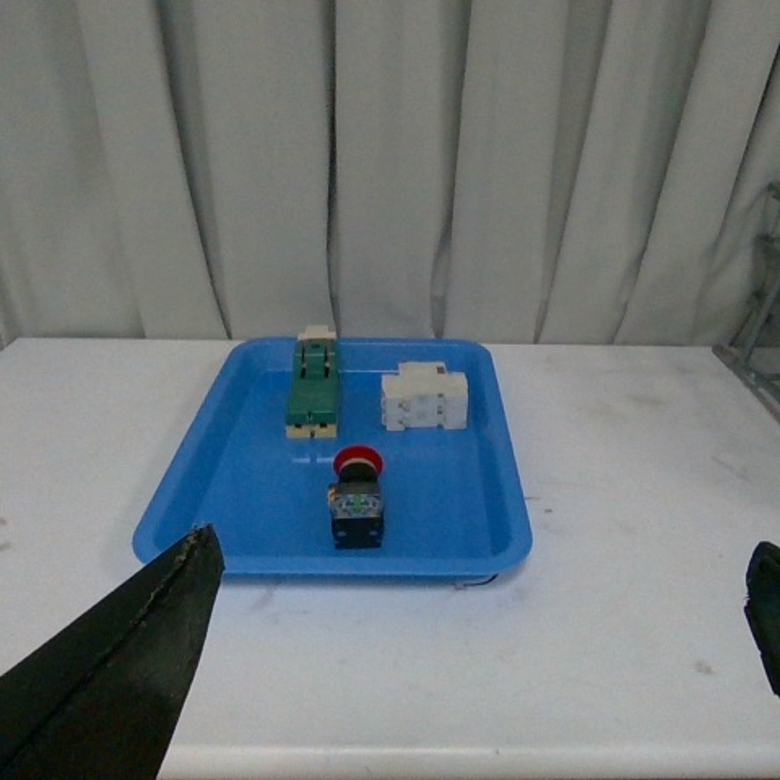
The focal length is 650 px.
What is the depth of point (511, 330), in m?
0.734
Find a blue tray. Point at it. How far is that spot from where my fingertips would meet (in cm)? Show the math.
Where the fingertips would meet: at (470, 536), depth ≈ 10.2 cm
Blue tray: at (236, 488), depth ≈ 51.9 cm
Forward = object depth - fingertip depth = 51.9 - 10.2 = 41.7 cm
Right of the fingertips ≈ -15.1 cm
Down from the fingertips ≈ 5.0 cm
Total distance = √(forward² + right² + down²) = √(41.7² + (-15.1)² + 5.0²) = 44.6 cm
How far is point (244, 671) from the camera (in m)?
0.377
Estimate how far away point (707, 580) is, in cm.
44.3
